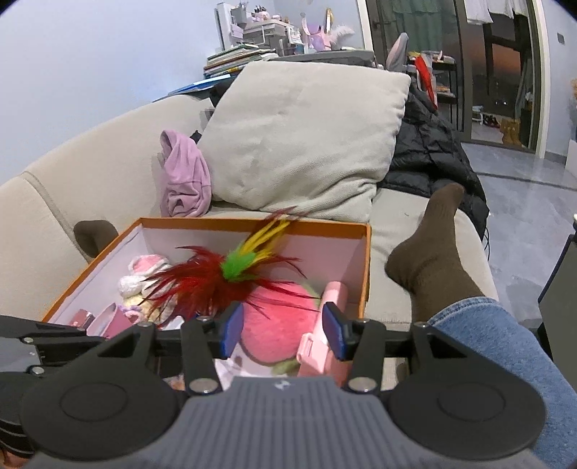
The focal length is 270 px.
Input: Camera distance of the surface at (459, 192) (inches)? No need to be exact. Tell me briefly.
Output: From where the picture was taken, the surface at (459, 192) is about 15 in away.
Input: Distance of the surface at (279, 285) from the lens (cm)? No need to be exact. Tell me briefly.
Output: The surface at (279, 285) lies at roughly 25 cm from the camera.
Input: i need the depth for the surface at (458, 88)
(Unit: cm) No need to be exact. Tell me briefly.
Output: The z-distance from the camera to the surface at (458, 88) is 164 cm.
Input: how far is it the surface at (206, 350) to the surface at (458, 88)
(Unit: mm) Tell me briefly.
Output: Going straight from the surface at (206, 350) to the surface at (458, 88) covers 2533 mm.
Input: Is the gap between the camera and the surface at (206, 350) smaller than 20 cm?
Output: Yes.
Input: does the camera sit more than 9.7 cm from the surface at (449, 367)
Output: No.
